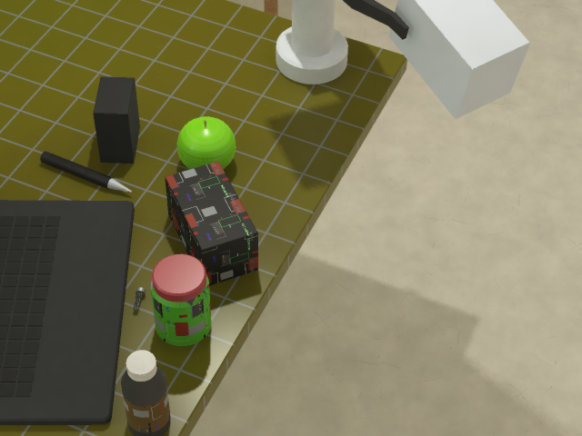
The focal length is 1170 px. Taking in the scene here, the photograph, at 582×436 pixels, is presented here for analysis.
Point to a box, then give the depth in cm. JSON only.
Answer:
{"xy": [462, 50], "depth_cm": 115.5}

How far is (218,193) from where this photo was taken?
1405 mm

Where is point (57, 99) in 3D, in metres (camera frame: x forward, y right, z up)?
(1.613, -0.321, 0.163)

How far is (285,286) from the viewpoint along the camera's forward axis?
2.206 metres

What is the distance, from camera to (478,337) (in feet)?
7.001

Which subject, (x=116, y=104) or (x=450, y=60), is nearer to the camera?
(x=450, y=60)

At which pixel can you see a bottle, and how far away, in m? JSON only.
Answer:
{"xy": [145, 395], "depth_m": 1.198}

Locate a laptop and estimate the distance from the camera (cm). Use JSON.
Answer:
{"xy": [31, 309], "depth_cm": 135.7}

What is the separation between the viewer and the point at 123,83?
4.936ft

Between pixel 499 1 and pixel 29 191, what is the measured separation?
1.621 metres

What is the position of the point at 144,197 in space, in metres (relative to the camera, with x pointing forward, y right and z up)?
(1.494, -0.187, 0.026)

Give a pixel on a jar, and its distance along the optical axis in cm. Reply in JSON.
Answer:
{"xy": [181, 300], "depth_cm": 127.4}

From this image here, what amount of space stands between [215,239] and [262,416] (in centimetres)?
73.2

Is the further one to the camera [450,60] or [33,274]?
[33,274]

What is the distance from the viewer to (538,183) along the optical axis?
2396 mm

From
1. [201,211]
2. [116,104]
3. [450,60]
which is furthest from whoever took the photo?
[116,104]

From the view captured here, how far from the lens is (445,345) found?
2120 mm

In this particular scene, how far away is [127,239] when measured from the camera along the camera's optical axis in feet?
4.696

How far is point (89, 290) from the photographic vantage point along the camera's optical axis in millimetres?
1378

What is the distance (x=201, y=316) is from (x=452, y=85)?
0.381 m

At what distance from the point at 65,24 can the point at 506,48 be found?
78.9 centimetres
